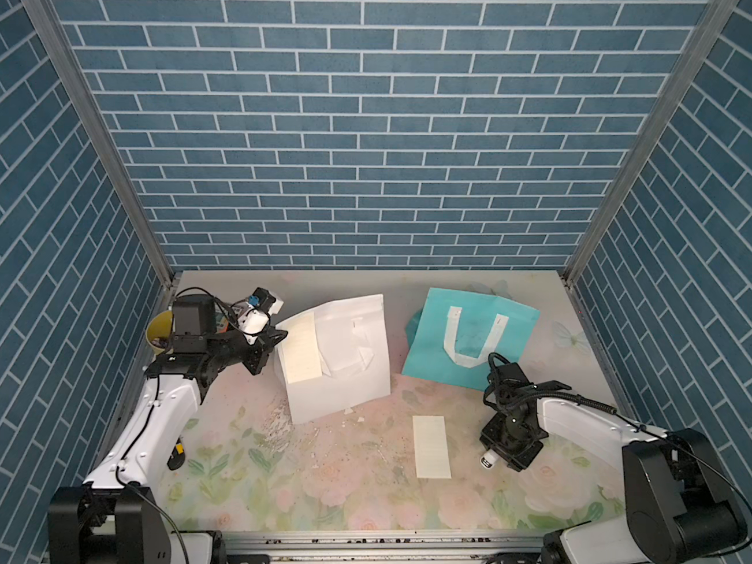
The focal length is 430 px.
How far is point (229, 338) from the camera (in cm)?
71.3
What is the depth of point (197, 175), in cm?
102.0
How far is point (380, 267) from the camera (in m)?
1.261
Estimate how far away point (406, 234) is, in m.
1.161
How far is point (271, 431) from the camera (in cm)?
92.9
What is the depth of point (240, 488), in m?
0.854
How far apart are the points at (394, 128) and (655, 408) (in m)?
0.845
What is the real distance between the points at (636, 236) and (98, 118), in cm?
122.9
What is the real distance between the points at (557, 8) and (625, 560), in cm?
88.9
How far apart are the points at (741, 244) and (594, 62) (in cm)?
43.5
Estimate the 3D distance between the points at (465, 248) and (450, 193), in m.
0.191
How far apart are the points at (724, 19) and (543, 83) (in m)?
0.301
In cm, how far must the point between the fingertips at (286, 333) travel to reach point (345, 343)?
12.8
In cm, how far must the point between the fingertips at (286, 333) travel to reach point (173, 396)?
30.2
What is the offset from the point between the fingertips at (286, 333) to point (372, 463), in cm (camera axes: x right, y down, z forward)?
16.8, 27.5, 6.8
